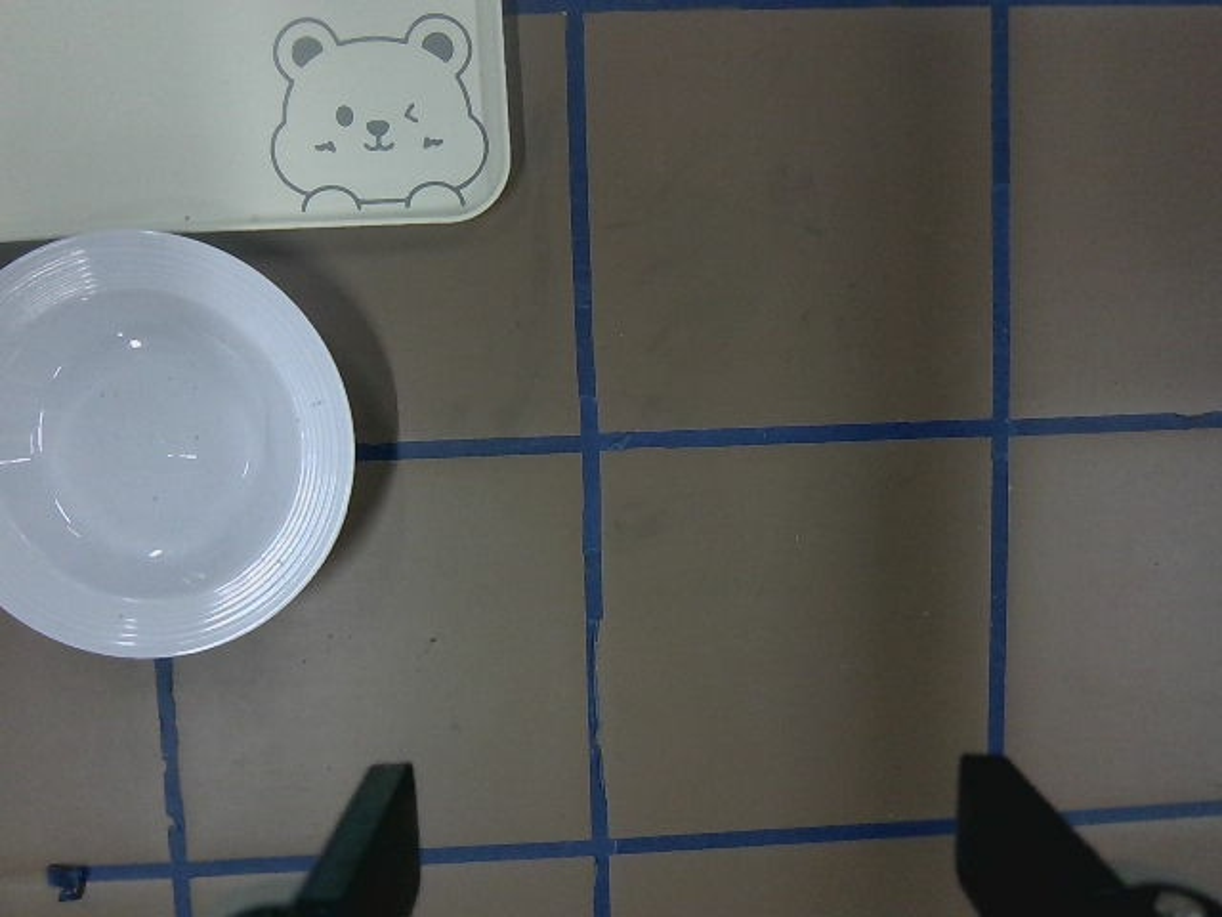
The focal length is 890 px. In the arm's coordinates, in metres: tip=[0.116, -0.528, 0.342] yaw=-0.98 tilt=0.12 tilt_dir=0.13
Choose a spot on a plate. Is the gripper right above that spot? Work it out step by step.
Plate: pixel (163, 442)
Spot straight below the gripper: (607, 556)
Gap right in the image ≈ -0.243 m
Gap up in the image ≈ 0.070 m
Image right, in the arm's axes = (cos(yaw), sin(yaw)) = (cos(-0.98), sin(-0.98)) = (0.557, -0.830)
Image up, in the arm's axes = (-sin(yaw), cos(yaw)) = (0.830, 0.557)
Move = gap right × image right + gap up × image up = -0.243 × (0.557, -0.830) + 0.070 × (0.830, 0.557) = (-0.077, 0.241) m
Goal = tip + move = (0.116, -0.528) + (-0.077, 0.241) = (0.039, -0.287) m
Length of the move = √((-0.077)² + 0.241²) = 0.253 m
Lined up (within 0.02 m)? 0.253 ≥ 0.02, so no
